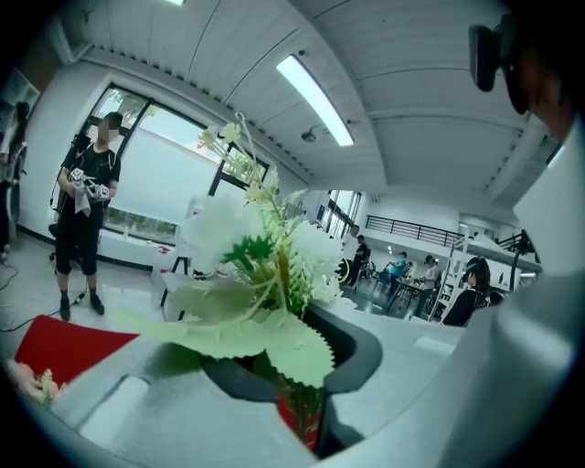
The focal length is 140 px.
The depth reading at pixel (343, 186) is 2.93 m.
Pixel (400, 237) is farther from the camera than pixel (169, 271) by 3.02 m.
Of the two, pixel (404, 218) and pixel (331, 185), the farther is pixel (404, 218).
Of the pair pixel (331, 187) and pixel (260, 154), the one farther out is pixel (331, 187).
